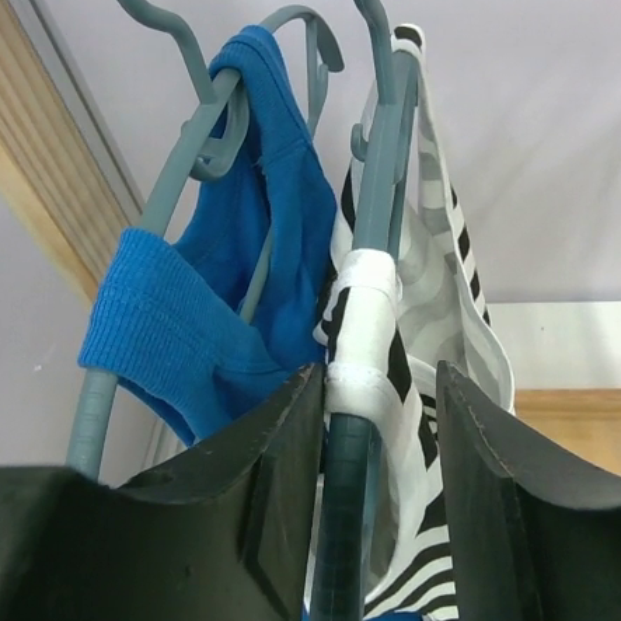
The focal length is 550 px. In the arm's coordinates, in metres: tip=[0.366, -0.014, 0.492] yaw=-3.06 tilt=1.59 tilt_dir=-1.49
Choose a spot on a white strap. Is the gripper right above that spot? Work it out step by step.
White strap: at (365, 297)
Where the gripper would land: (378, 375)
Offset right in the image ≈ -0.004 m
Offset up in the image ≈ 0.017 m
Image right, in the arm's axes = (cos(yaw), sin(yaw)) = (cos(-3.06), sin(-3.06)) = (-0.997, -0.082)
Image up, in the arm's axes = (-sin(yaw), cos(yaw)) = (0.082, -0.997)
Move = offset right · image right + offset up · image up = -0.004 · (-0.997, -0.082) + 0.017 · (0.082, -0.997) = (0.005, -0.017) m
Goal = tip + move = (0.366, -0.014) + (0.005, -0.017) = (0.371, -0.031) m
Length of the move = √(0.005² + (-0.017)²) = 0.018 m
Lined up (within 0.02 m)? 0.018 < 0.02, so yes
